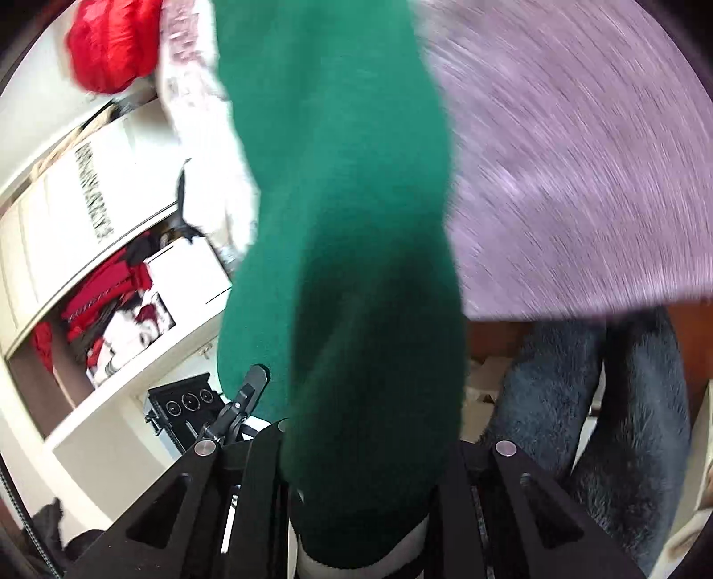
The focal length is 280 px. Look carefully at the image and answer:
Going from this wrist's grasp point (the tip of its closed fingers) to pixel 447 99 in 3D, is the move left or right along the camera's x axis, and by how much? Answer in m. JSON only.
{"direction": "right", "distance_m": 0.057}

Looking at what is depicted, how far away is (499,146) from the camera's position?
0.124m

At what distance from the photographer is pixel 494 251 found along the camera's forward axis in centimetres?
16.6

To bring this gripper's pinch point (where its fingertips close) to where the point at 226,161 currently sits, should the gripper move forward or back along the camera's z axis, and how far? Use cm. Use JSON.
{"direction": "forward", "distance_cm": 40.7}

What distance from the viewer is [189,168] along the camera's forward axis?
698 millimetres

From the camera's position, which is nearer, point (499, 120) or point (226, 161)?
point (499, 120)

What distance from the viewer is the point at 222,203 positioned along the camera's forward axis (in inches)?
28.98

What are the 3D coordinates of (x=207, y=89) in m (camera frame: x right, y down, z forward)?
(-0.323, -0.475, 0.402)

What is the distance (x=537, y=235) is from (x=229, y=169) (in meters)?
0.640

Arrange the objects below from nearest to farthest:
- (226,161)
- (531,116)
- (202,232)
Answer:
1. (531,116)
2. (226,161)
3. (202,232)

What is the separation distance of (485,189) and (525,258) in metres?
0.050

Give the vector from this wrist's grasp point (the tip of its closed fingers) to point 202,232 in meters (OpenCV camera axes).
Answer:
(-0.514, -0.281, 0.677)

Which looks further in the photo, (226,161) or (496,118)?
(226,161)

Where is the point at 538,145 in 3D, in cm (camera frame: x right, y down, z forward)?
(9.9, -8.6, 10.5)

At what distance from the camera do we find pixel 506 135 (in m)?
0.116

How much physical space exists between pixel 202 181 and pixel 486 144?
861 mm

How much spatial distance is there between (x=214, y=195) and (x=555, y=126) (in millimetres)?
895

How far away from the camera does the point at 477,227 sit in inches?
6.61

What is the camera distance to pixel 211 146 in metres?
0.559

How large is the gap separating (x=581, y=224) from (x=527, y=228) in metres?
0.036

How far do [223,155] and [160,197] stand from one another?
1118 millimetres

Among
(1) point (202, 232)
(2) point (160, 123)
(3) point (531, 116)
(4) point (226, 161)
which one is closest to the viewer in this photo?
(3) point (531, 116)

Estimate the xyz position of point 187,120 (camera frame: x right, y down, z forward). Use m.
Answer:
(-0.522, -0.578, 0.598)

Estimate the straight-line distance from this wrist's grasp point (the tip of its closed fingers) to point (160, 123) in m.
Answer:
2.062

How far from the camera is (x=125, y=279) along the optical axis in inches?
49.93

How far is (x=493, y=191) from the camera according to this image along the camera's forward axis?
0.472 ft
